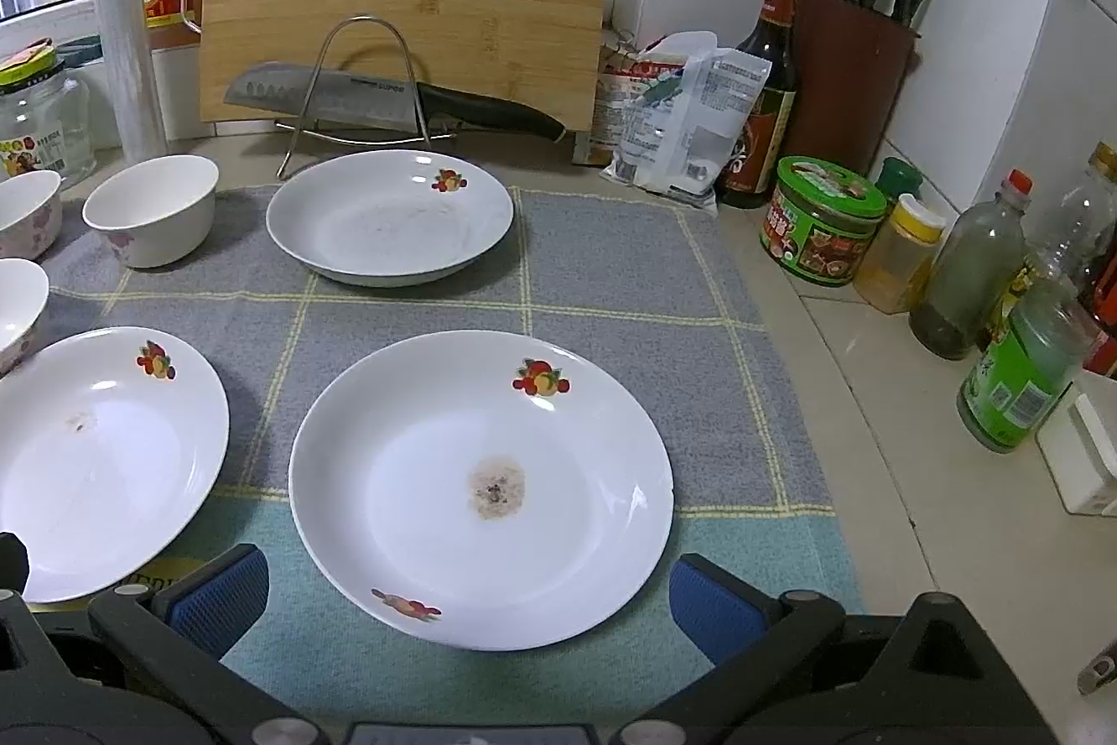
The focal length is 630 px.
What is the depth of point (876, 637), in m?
0.076
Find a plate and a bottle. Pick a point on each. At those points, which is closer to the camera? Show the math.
Plate: at (480, 487), depth ≈ 31.3 cm
Bottle: at (745, 184), depth ≈ 52.2 cm
Comparison: 31.3 < 52.2
Closer to the camera: plate
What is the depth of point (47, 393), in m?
0.319
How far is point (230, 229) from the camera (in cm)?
46.2
